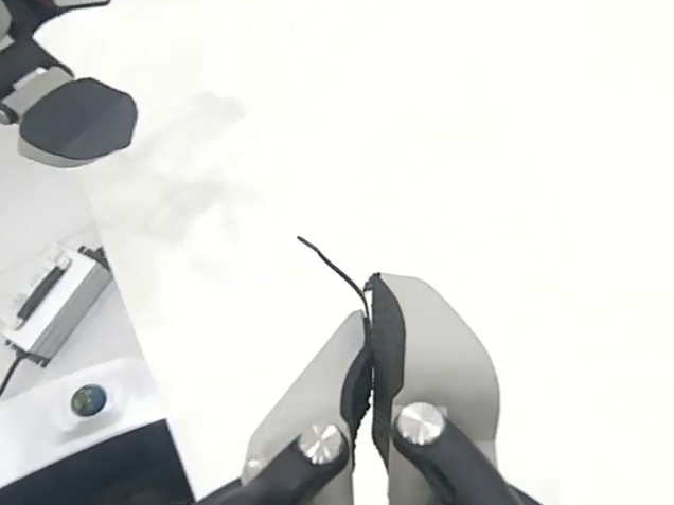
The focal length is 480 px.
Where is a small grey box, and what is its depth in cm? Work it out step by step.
Pixel: (48, 305)
Opposite edges: (35, 284), (81, 319)
Span in the image = √((81 − 35)² + (319 − 284)²) = 58 px
Real span ≈ 10.4 cm
Distance from the camera = focal length × real span / span in the image = 480 × 10.4 / 58 = 86.1 cm
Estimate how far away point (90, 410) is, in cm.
58.9
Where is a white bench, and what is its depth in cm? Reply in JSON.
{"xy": [595, 154], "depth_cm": 36.0}
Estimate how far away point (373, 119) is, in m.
0.39
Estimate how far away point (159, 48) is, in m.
0.44
